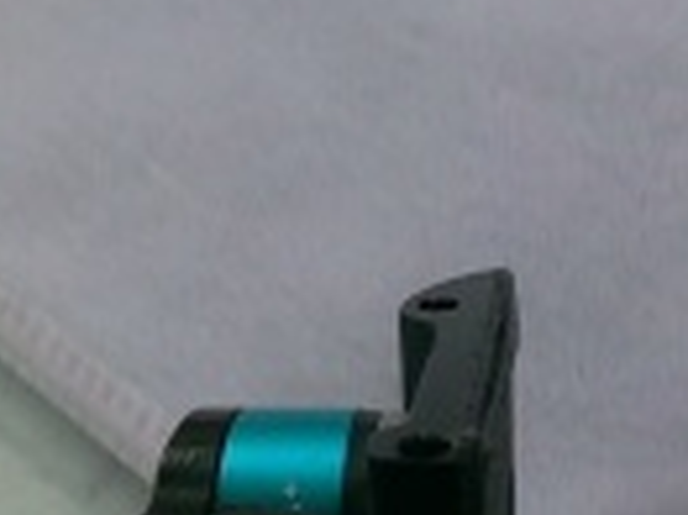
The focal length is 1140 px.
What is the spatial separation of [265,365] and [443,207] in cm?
3.2

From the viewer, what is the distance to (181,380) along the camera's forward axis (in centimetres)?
13.9

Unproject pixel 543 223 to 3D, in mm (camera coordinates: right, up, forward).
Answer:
(25, 4, 141)

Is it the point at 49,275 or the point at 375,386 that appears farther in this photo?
the point at 49,275

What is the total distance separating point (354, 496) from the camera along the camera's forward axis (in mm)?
80

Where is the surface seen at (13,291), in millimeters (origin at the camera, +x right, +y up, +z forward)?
(-39, -4, 149)

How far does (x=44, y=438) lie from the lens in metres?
0.14

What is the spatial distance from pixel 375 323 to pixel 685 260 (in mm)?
38

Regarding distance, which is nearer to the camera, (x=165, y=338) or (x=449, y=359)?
(x=449, y=359)

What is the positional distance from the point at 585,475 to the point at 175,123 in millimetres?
73

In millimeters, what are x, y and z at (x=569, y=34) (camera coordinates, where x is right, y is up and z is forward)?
(33, 32, 162)

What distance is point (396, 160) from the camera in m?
0.15

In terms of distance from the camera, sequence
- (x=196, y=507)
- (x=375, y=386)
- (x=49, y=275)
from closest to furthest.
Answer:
(x=196, y=507) → (x=375, y=386) → (x=49, y=275)

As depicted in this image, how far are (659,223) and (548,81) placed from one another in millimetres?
30

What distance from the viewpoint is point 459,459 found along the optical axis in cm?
7.1

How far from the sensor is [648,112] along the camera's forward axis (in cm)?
15.3

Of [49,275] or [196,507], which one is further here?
[49,275]

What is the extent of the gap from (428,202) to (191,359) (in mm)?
36

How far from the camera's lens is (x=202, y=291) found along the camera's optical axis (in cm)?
14.6

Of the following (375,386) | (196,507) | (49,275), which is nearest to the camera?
(196,507)

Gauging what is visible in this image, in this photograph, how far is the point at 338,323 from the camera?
14.2 cm

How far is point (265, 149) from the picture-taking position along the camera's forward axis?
157 millimetres
